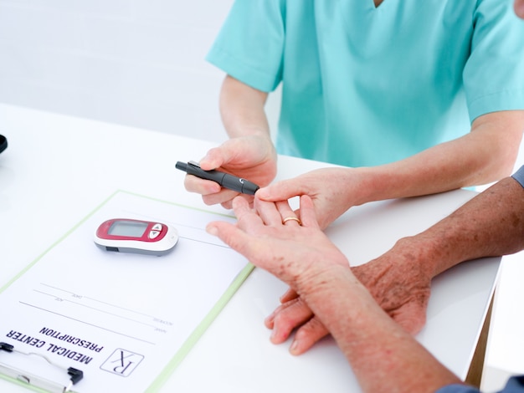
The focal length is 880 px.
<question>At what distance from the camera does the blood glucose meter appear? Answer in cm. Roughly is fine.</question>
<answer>95 cm</answer>
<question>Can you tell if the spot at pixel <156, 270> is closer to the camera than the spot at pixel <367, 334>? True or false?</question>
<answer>false</answer>
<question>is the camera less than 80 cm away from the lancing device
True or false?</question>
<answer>false</answer>
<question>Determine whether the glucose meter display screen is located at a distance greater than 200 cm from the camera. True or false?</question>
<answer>false</answer>
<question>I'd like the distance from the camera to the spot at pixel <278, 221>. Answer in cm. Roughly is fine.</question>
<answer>94 cm</answer>
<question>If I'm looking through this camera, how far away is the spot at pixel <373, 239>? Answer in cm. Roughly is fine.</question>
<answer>99 cm</answer>
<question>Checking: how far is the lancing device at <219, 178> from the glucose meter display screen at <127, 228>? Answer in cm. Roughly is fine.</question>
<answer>12 cm</answer>
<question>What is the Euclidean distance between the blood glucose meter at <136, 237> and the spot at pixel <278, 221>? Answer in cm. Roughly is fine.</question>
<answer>15 cm</answer>
